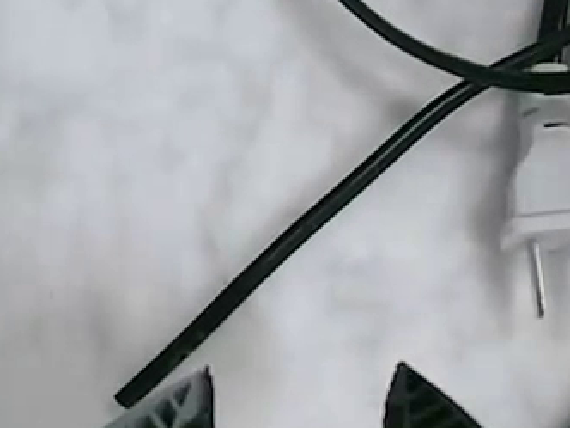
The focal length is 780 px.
Distance of the spot at pixel column 562, row 179 from the lens? Reply in plain English.
The spot at pixel column 562, row 179 sits about 5.6 inches away.
What's the range from the camera to the small plug @ column 560, row 189? Reply in plain English.
About 5.5 inches.
Estimate depth: the spot at pixel column 54, row 188. Reply in plain English.
Around 6.0 inches.
